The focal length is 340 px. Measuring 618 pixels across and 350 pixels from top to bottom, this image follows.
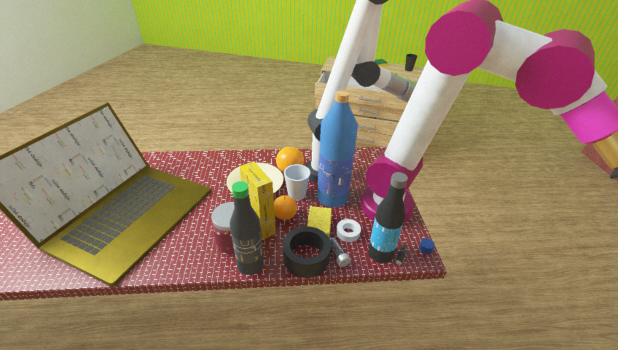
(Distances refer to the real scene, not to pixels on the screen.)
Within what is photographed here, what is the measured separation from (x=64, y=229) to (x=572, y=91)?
1082 millimetres

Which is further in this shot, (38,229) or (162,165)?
(162,165)

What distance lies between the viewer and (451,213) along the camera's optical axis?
6.093 feet

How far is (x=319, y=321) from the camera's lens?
1.36 meters

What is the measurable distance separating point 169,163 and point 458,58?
0.85 m

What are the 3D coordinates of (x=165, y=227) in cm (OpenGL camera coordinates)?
(-35.1, -12.8, -82.6)

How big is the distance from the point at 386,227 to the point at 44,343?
4.552ft

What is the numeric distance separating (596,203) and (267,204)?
2.12 m

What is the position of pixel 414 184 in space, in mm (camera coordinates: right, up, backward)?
(638, -60, -2040)

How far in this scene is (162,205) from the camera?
0.88 meters

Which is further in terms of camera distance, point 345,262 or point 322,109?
point 322,109

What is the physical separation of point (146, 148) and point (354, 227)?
74.63 inches

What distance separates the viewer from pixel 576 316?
1.40 meters

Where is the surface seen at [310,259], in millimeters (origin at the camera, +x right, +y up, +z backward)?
(2, -180, -718)

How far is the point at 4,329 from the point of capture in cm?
129.8

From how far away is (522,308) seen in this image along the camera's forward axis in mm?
1424

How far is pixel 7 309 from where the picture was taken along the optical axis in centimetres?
136.2

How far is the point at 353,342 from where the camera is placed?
129.5 cm

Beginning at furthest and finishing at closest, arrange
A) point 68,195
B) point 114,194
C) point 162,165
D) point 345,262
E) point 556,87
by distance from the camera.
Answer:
point 162,165 > point 114,194 > point 68,195 > point 345,262 > point 556,87

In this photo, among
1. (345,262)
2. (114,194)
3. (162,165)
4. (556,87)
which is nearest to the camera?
(556,87)

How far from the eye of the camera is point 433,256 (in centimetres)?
79.2

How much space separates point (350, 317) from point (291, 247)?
2.460 feet

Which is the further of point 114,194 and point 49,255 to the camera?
point 114,194
